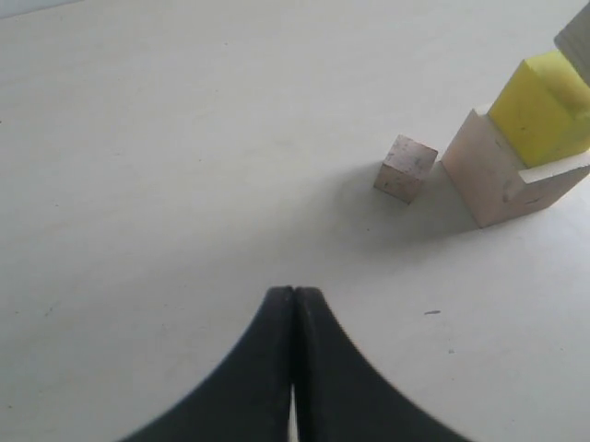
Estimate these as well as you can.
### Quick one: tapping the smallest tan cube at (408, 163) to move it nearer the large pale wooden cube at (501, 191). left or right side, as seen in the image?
left

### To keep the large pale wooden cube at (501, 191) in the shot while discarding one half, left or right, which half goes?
left

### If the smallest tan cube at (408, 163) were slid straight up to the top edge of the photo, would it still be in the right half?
yes

